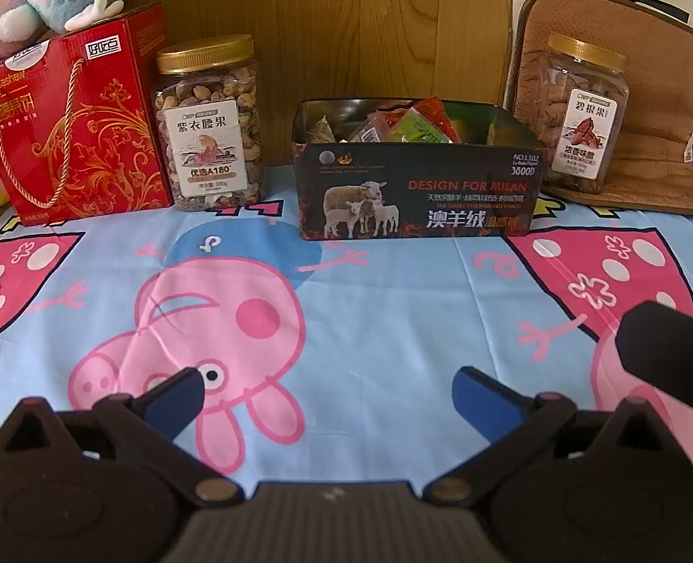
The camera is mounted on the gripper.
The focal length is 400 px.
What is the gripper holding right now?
The gripper isn't holding anything; its jaws are open and empty.
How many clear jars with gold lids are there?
There are two clear jars with gold lids.
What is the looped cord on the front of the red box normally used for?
It is a handle for carrying the box.
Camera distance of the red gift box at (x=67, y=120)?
10 inches
